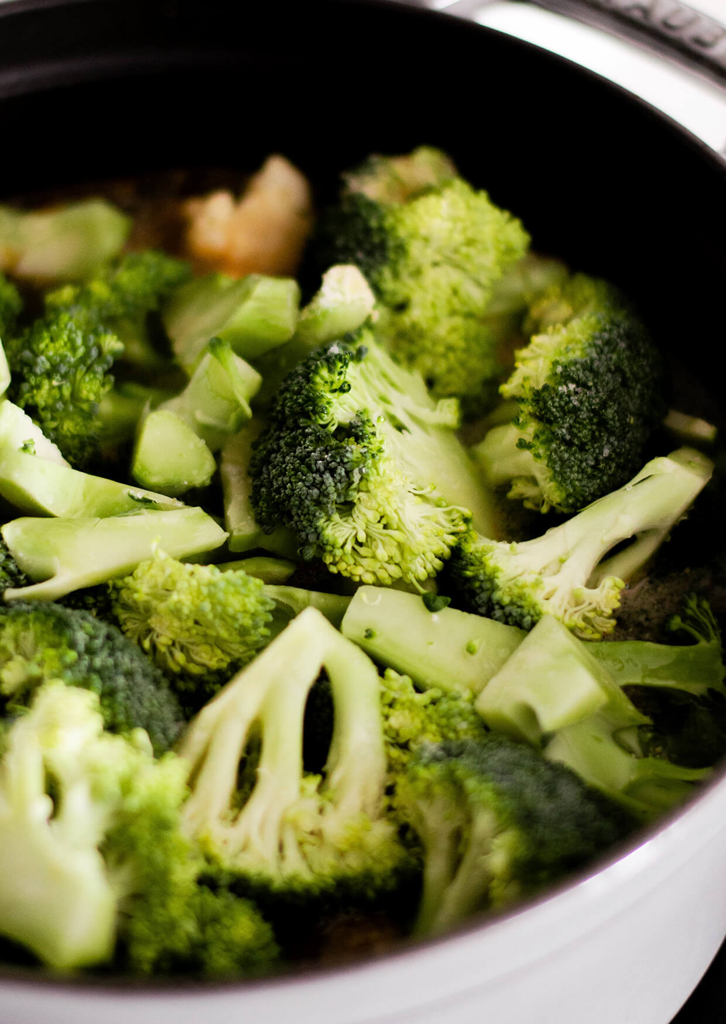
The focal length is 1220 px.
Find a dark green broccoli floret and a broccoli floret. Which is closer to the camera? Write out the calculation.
Dark green broccoli floret: pixel (578, 553), depth ≈ 23.7 cm
Broccoli floret: pixel (283, 794), depth ≈ 20.6 cm
Depths: 20.6 < 23.7
Answer: broccoli floret
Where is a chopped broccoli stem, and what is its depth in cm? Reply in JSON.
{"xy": [429, 640], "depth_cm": 22.1}
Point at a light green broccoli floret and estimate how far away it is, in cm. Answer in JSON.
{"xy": [427, 266], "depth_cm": 27.4}
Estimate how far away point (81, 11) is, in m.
0.278
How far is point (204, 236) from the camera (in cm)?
29.8
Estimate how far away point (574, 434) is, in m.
0.240
